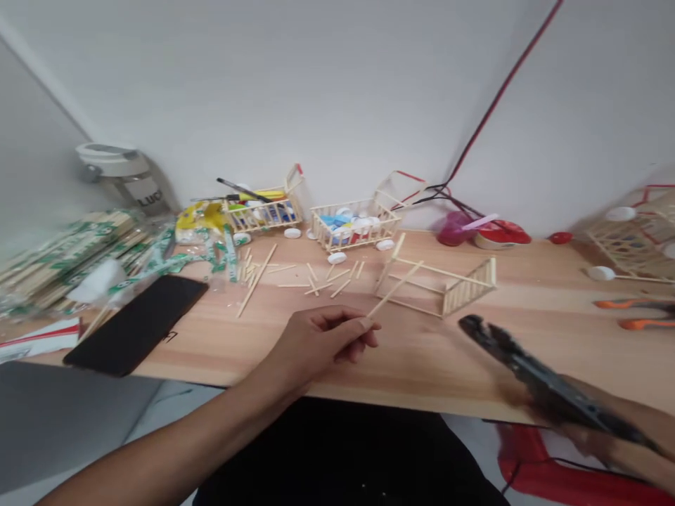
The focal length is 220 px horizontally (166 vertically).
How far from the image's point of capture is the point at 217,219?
415mm

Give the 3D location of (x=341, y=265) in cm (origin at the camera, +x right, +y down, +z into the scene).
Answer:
(0.5, 2.8, 39.3)

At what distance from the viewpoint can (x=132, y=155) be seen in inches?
13.01

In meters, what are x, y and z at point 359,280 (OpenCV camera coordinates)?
(0.034, 0.060, 0.368)

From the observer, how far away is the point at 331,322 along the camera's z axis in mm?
235

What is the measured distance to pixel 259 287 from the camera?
340 mm

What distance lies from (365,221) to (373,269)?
11.1 centimetres

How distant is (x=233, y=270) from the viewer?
1.172 ft

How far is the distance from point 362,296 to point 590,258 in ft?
1.475

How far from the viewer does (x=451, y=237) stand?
1.471ft

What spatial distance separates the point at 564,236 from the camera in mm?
488

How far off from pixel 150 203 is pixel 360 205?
40.0 centimetres

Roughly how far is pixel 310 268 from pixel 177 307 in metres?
0.212

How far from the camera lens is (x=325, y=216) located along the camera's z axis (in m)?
0.400

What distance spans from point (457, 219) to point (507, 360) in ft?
1.099

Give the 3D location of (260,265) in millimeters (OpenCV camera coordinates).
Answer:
(-136, 29, 378)

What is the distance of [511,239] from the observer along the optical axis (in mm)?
474

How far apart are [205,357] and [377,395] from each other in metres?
0.198
